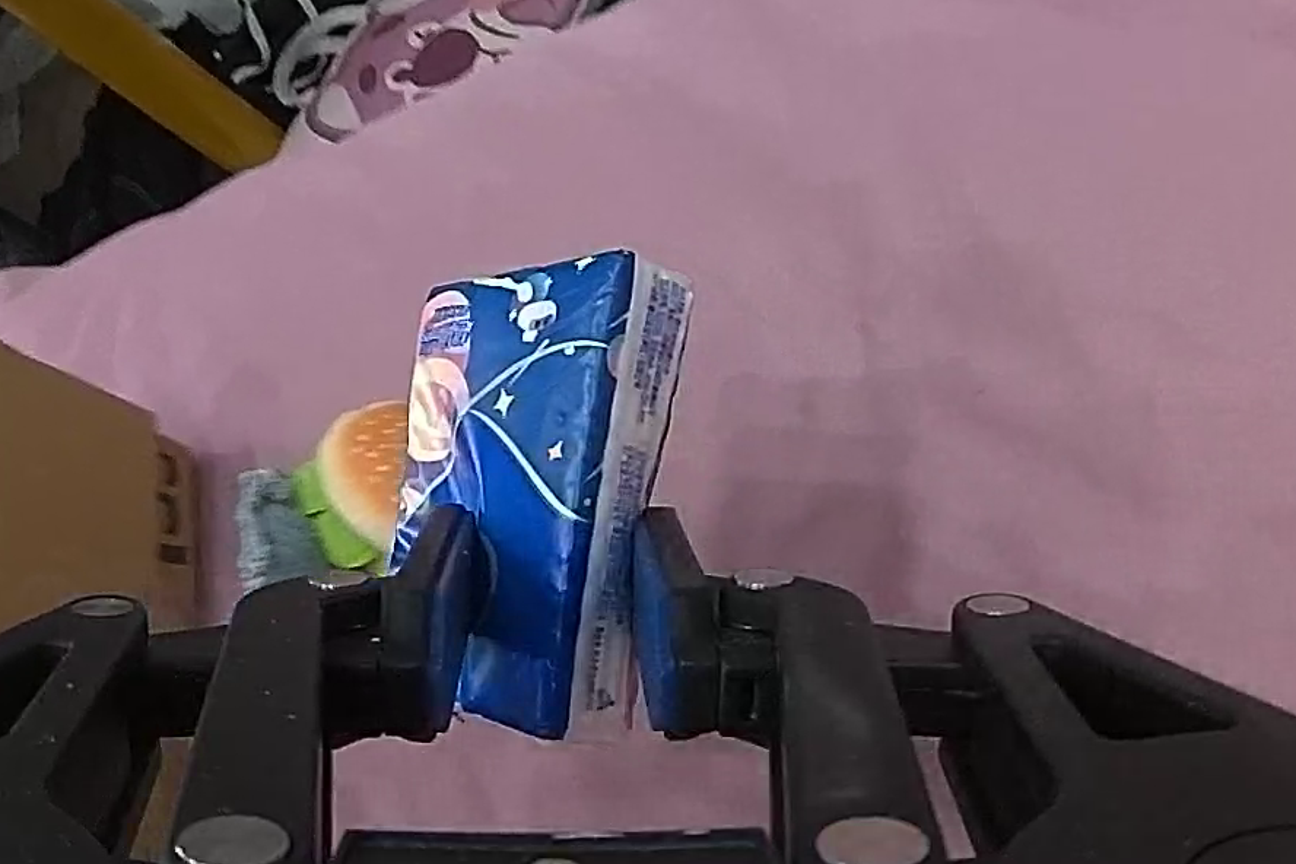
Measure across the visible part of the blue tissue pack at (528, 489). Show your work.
Actual span ≈ 5.9 cm
Opposite edges: (494, 718), (562, 264)
Span in pixels = √((562 − 494)² + (718 − 264)²) = 459 px
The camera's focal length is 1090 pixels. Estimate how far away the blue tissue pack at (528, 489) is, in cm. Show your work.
Distance from the camera = focal length × actual span ÷ span in pixels = 1090 × 5.9 ÷ 459 = 14.0 cm
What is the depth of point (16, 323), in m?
0.510
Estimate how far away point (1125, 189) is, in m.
0.214
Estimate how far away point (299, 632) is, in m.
0.086
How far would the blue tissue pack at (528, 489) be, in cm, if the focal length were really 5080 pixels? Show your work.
Distance from the camera = focal length × actual span ÷ span in pixels = 5080 × 5.9 ÷ 459 = 65.3 cm
